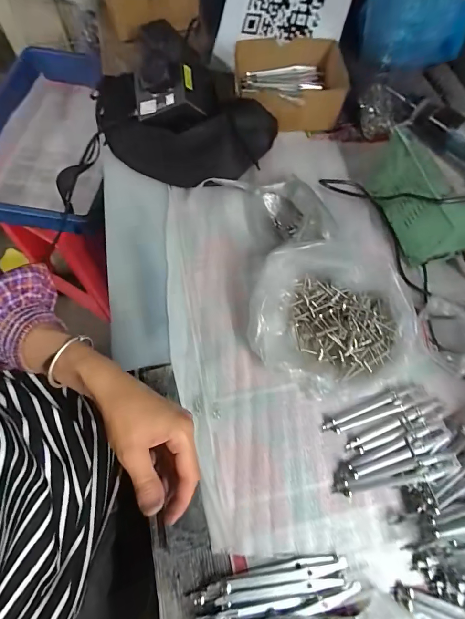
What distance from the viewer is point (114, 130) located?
0.496 metres

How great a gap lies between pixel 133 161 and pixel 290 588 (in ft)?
1.808

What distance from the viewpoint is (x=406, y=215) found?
433 mm

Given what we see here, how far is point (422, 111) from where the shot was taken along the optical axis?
1.293 ft

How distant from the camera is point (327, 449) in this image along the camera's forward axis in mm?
365

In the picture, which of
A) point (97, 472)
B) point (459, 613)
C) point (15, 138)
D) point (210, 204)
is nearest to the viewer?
point (459, 613)

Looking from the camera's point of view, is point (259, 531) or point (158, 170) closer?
point (259, 531)

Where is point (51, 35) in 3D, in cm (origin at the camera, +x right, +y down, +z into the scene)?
(-53.4, -81.3, 99.1)

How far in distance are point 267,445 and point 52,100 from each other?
856 mm

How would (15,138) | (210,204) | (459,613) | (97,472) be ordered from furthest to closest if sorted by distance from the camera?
(15,138), (210,204), (97,472), (459,613)

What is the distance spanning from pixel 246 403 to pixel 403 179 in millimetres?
336

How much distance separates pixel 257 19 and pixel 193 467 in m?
0.674

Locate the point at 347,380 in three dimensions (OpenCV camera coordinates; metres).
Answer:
(0.129, 0.080, 0.375)

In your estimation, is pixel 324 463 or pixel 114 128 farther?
pixel 114 128

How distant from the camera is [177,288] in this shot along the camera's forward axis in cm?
42.7

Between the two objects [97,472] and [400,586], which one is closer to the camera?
[400,586]

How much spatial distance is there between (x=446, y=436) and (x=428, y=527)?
0.093 metres

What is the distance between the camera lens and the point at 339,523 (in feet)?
1.106

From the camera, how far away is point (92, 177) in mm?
684

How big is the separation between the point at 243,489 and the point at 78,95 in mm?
878

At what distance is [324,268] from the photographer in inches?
16.09

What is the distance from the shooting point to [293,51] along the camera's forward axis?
530 mm

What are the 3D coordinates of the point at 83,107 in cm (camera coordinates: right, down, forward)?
(-33.9, -46.0, 76.2)
